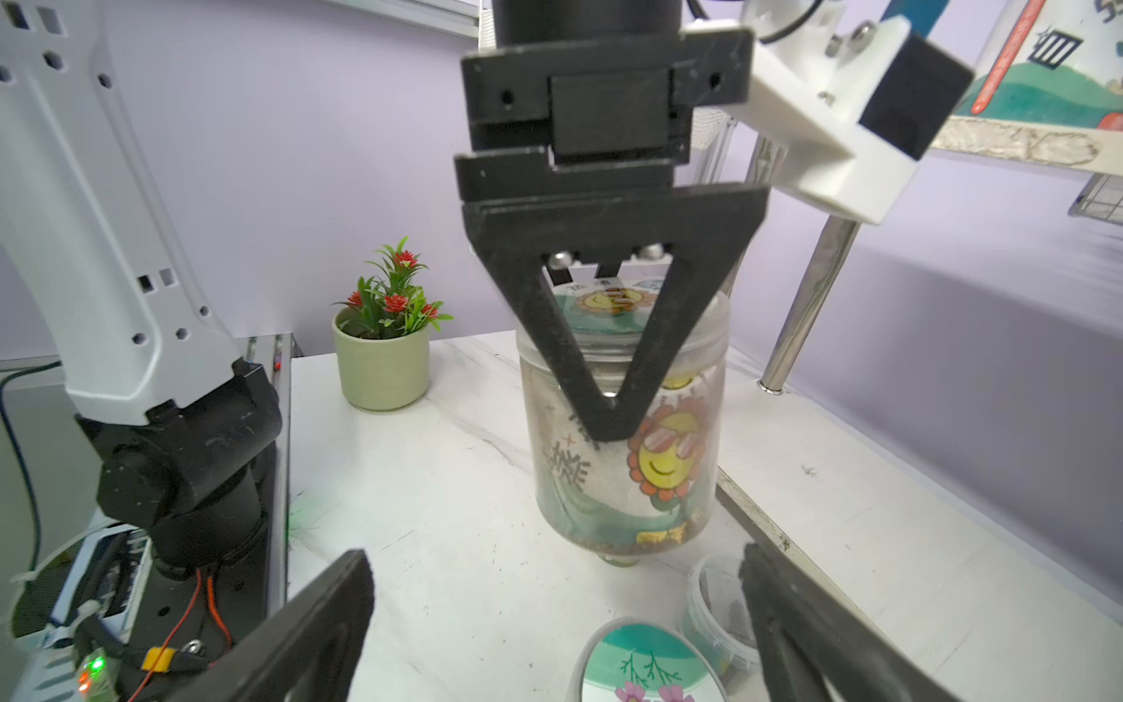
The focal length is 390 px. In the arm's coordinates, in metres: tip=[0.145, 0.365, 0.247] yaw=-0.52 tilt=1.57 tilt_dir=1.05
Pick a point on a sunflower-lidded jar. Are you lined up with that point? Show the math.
Sunflower-lidded jar: pixel (626, 495)
Going straight down, the gripper lands: below the picture
Offset right in the picture ~ 0.028 m
Offset up in the picture ~ 0.042 m
Picture right, in the arm's axes = (cos(yaw), sin(yaw)) = (cos(-0.52), sin(-0.52)) = (0.868, -0.497)
Picture up, in the arm's axes = (-sin(yaw), cos(yaw)) = (0.497, 0.868)
Move = offset right * picture right + offset up * picture up = 0.028 * (0.868, -0.497) + 0.042 * (0.497, 0.868) = (0.045, 0.023) m
New position = tip + move = (0.145, 0.365) + (0.045, 0.023) = (0.190, 0.388) m
Length of the move = sqrt(0.045**2 + 0.023**2) = 0.051 m
Lined up (within 0.02 m)? 0.051 >= 0.02, so no
